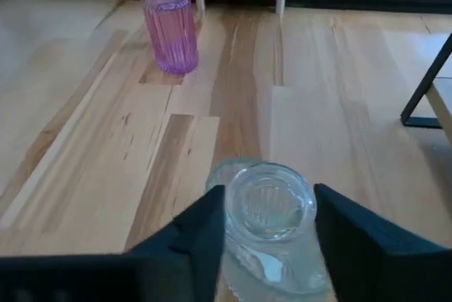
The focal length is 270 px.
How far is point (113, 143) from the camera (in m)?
0.221
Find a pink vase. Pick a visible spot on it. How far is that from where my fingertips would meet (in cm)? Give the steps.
Where the fingertips would meet: pixel (270, 198), depth ≈ 10.9 cm
Pink vase: pixel (171, 34), depth ≈ 25.5 cm
Forward = object depth − fingertip depth = 25.5 − 10.9 = 14.6 cm
Right of the fingertips ≈ -7.9 cm
Down from the fingertips ≈ -12.9 cm
Total distance = √(forward² + right² + down²) = √(14.6² + (-7.9)² + (-12.9)²) = 21.0 cm
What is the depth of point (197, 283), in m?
0.065
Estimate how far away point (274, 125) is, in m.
0.235
